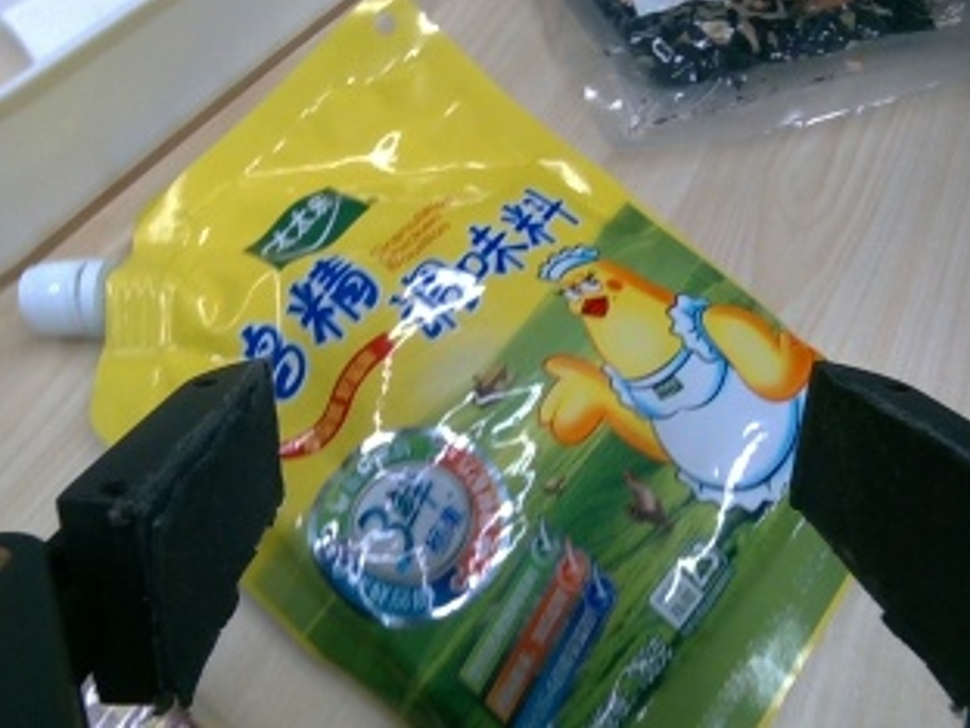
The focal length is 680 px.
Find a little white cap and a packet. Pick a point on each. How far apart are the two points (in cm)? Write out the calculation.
Little white cap: at (60, 287), depth: about 17.1 cm
Packet: at (539, 558), depth: about 13.8 cm
Offset in the image plane: about 13.3 cm
Depth offset = 17.1 - 13.8 = 3.3 cm
Straight-line distance = sqrt(offset in the image plane^2 + depth offset^2) = sqrt(13.3^2 + 3.3^2) = 13.7 cm
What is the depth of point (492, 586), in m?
0.136
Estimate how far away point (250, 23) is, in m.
0.221
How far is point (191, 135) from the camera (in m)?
0.227
